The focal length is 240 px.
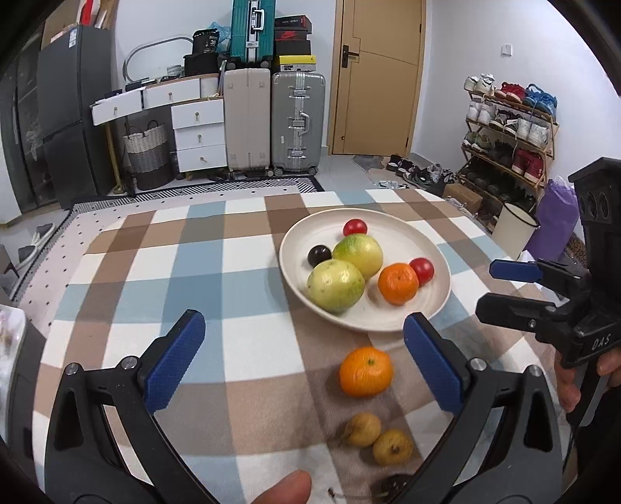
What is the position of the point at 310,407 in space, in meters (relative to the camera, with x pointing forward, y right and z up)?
(0.149, 0.005, -0.125)

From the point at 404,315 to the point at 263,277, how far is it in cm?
15.5

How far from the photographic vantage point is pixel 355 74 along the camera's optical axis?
5.510 ft

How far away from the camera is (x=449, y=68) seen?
1.404 metres

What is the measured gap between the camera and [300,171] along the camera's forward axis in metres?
1.634

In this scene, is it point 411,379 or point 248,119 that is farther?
point 248,119

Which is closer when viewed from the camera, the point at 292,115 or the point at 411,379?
the point at 411,379

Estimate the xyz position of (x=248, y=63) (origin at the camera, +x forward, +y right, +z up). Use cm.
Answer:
(115.8, -34.2, 112.8)

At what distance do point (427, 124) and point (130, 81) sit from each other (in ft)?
8.974

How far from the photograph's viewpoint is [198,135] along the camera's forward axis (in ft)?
4.356

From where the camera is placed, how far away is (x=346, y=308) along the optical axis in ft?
0.657

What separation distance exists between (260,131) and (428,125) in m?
1.676

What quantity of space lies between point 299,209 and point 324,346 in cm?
23.3

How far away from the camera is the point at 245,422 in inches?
5.32

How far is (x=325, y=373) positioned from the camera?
17.3 centimetres

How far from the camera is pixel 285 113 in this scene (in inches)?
53.53

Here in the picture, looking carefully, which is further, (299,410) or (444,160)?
(444,160)

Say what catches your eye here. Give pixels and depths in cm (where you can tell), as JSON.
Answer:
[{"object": "white plate", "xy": [422, 241], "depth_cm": 28.9}, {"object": "white bin", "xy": [513, 228]}, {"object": "shoe rack", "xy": [507, 128]}, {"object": "dark plum", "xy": [320, 256]}]
